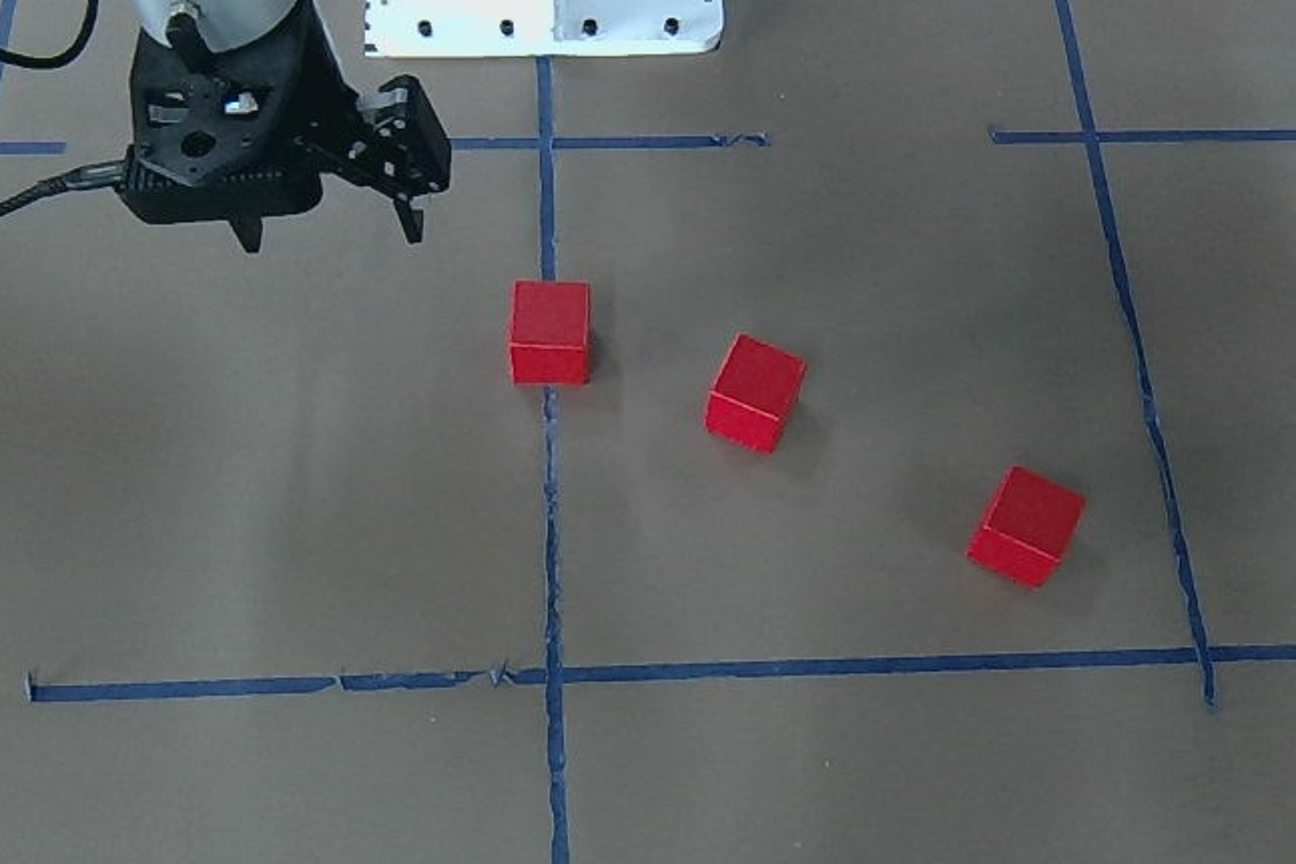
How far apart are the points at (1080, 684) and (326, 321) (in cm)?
54.0
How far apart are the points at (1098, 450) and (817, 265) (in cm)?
22.8
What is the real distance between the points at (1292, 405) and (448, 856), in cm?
62.5
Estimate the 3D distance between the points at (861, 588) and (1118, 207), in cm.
36.3
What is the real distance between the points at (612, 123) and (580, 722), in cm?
44.7
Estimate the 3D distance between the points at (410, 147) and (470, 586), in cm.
28.2
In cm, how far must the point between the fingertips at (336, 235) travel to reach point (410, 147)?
10.2
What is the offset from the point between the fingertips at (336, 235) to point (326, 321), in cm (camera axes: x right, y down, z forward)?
-4.3, 2.6, 15.9
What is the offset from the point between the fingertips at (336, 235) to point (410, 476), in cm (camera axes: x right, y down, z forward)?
2.2, 13.1, 11.4
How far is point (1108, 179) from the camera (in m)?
1.009
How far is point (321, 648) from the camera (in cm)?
84.1
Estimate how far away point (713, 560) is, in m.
0.872
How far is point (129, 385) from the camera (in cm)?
90.4
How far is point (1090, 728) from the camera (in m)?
0.837
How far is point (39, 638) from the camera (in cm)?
83.1
